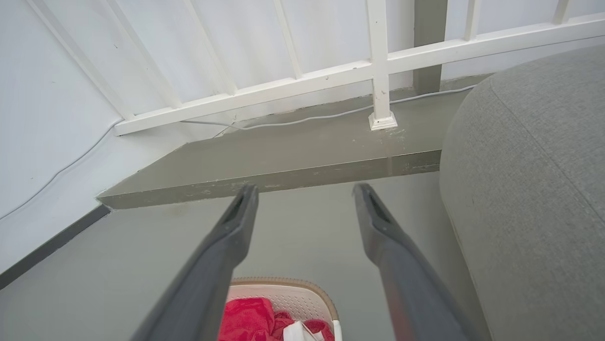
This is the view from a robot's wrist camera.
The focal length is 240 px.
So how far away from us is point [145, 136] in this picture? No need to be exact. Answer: 0.86 m
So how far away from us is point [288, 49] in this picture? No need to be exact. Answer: 0.59 m
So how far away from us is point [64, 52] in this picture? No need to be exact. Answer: 0.64 m
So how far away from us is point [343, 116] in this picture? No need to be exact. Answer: 0.80 m
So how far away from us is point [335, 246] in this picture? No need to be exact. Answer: 0.55 m
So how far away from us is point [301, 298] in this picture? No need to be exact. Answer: 0.39 m
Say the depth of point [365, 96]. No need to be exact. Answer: 0.87 m
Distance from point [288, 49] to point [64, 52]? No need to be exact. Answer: 0.64 m
